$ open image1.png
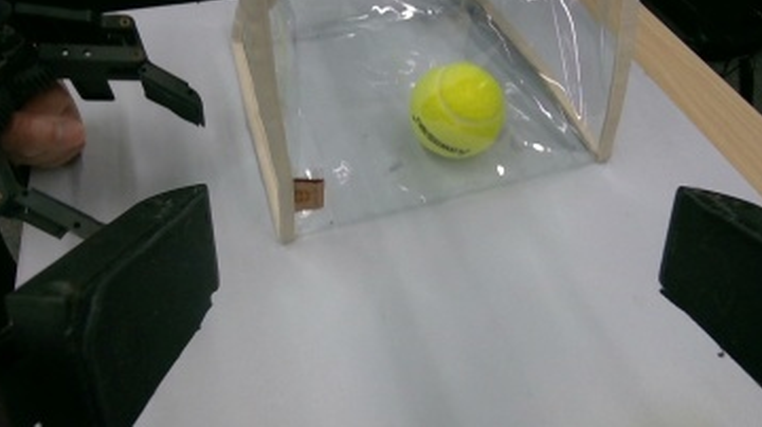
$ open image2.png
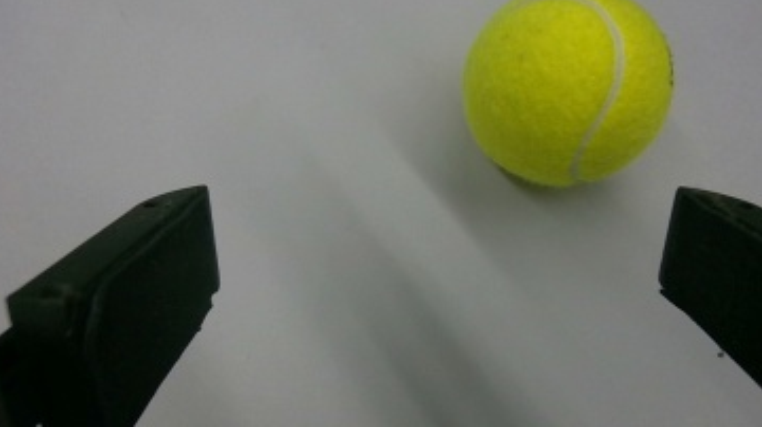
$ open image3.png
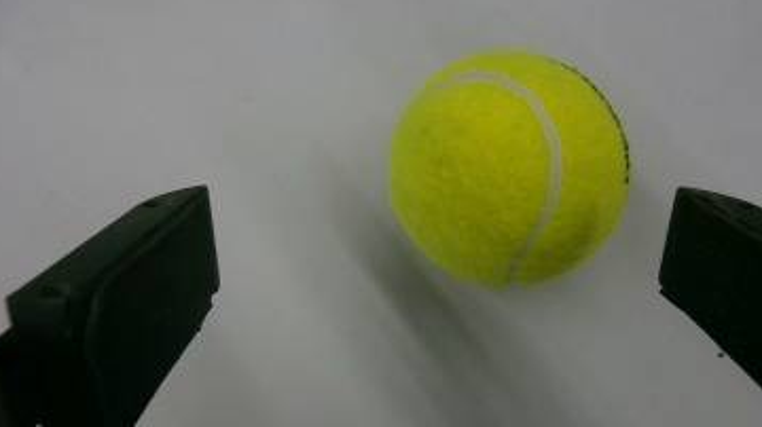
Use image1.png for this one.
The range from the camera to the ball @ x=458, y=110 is 30.0 centimeters.
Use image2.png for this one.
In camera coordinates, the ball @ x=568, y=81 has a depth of 12.5 centimeters.
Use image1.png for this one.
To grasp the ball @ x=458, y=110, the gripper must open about 6.2 centimeters.
